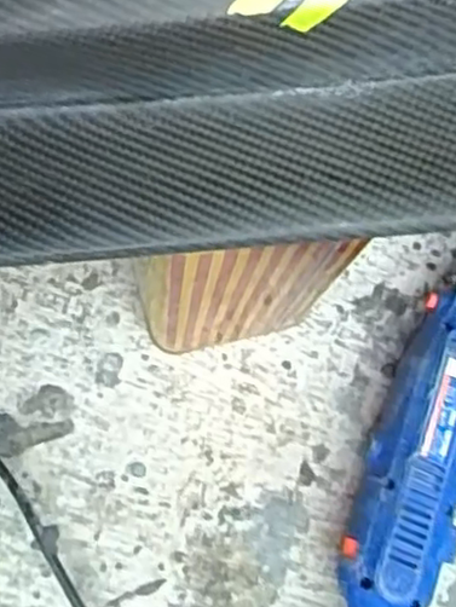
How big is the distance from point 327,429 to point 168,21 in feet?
1.107

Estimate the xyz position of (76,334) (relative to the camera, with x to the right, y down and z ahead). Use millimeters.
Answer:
(-97, 19, 512)

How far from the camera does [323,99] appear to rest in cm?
26.7

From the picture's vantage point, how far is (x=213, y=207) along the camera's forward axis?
0.258 metres

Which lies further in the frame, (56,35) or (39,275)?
(39,275)

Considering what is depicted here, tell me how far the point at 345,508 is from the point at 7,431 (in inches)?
8.18

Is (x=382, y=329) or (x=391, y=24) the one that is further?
(x=382, y=329)

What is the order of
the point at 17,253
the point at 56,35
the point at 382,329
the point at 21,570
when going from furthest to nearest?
1. the point at 382,329
2. the point at 21,570
3. the point at 17,253
4. the point at 56,35

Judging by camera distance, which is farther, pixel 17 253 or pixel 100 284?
pixel 100 284

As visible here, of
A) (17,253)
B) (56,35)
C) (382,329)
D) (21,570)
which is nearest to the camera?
(56,35)

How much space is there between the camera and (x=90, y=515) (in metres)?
0.491

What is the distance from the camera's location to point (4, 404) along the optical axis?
49.7cm

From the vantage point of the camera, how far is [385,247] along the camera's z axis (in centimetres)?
54.4

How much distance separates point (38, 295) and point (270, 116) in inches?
11.46

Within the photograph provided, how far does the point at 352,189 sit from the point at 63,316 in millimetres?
295

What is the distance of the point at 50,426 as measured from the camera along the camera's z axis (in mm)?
499

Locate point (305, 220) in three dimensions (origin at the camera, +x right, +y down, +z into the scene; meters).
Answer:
(0.025, -0.027, 0.258)

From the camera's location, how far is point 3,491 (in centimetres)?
49.0

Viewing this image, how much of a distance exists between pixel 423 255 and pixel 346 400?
0.360ft

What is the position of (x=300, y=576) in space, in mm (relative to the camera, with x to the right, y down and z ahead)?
(40, 155, 496)

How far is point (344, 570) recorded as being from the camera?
463 millimetres

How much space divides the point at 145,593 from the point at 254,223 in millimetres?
303

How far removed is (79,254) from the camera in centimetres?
25.3
